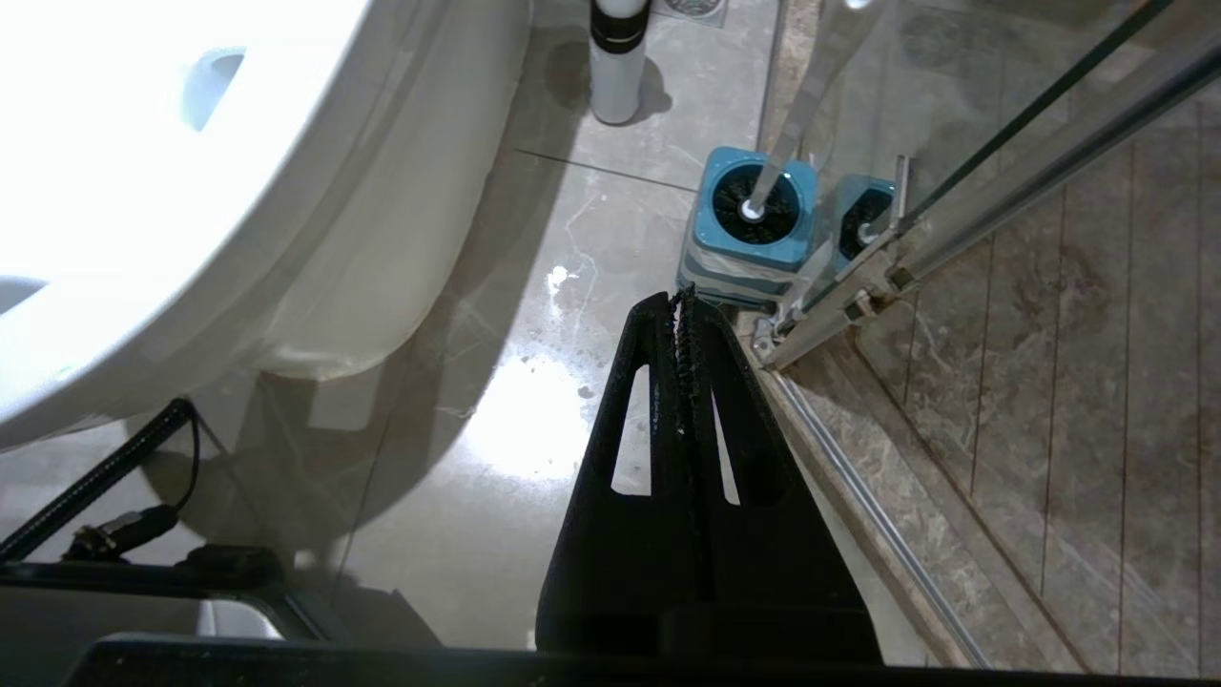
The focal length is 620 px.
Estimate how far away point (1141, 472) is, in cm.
60.0
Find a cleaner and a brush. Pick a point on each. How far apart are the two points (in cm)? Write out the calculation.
Cleaner: pixel (617, 57), depth ≈ 60.7 cm
Brush: pixel (762, 195), depth ≈ 50.3 cm
Gap across the image ≈ 19.8 cm
Depth gap = 60.7 - 50.3 = 10.4 cm
Distance = sqrt(gap across the image^2 + depth gap^2) = sqrt(19.8^2 + 10.4^2) = 22.4 cm
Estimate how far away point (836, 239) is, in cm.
44.6
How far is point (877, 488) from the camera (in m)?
0.568
